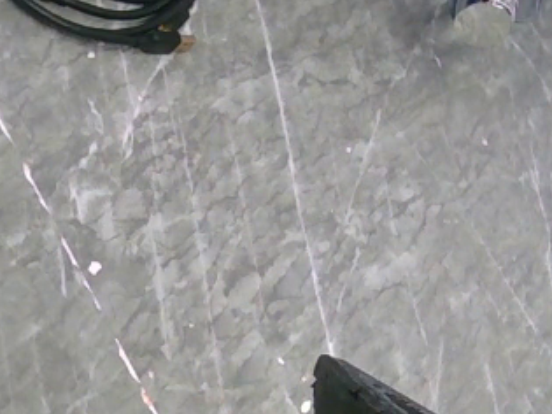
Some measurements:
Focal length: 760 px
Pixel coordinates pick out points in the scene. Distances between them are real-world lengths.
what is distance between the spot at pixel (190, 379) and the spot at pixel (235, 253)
I get 8.0 centimetres.
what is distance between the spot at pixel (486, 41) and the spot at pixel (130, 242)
I get 26.9 centimetres.
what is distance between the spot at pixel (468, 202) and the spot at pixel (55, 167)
I get 30.5 centimetres.
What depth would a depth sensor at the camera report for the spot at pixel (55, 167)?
It's roughly 38.0 centimetres from the lens.
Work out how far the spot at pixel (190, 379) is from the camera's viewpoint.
The spot at pixel (190, 379) sits about 38.5 centimetres away.
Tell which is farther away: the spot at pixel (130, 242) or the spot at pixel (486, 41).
The spot at pixel (486, 41) is further away.
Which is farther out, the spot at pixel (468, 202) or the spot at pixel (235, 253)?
the spot at pixel (468, 202)
